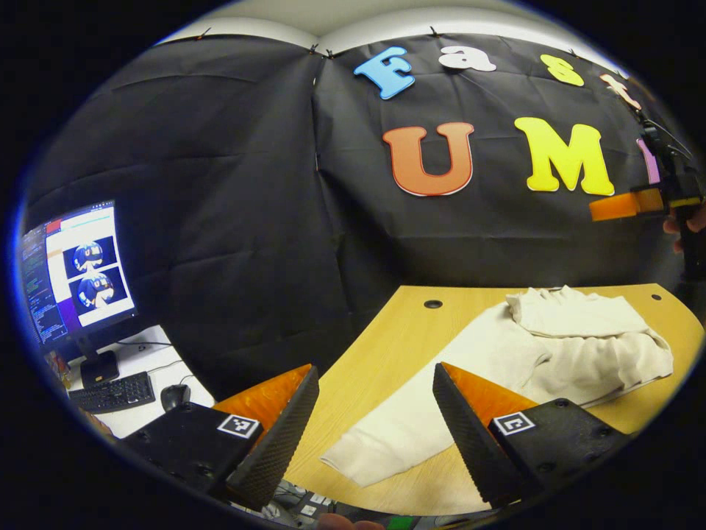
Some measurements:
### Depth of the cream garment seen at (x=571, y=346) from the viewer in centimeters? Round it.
Approximately 25 centimetres

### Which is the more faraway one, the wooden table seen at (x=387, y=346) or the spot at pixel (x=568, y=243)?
The spot at pixel (x=568, y=243)

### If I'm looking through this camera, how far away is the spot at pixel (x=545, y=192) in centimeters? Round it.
Approximately 51 centimetres

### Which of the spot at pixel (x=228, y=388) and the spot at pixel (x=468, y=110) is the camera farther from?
The spot at pixel (x=228, y=388)

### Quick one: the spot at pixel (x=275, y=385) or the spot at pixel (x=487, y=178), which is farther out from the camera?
The spot at pixel (x=487, y=178)

